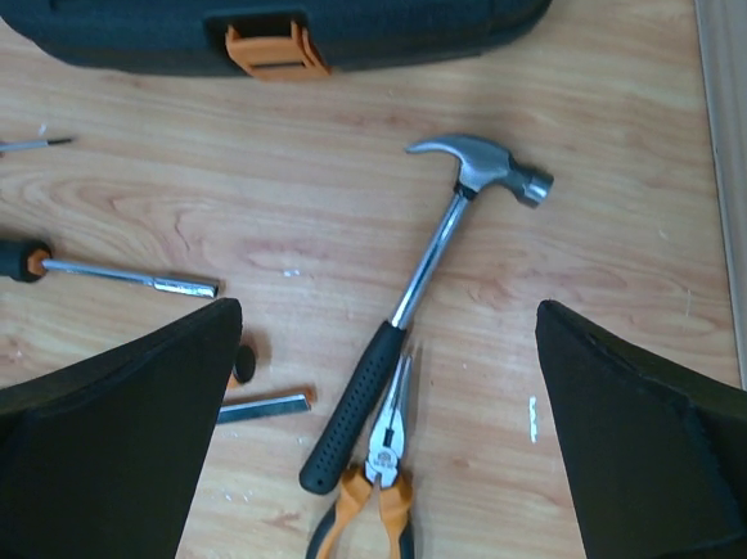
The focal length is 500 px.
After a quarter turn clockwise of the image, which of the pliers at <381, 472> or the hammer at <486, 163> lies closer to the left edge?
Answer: the pliers
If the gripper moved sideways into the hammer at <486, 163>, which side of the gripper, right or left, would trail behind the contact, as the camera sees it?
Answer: left
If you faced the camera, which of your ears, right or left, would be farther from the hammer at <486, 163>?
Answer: right
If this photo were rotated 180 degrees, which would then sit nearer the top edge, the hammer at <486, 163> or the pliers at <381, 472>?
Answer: the pliers
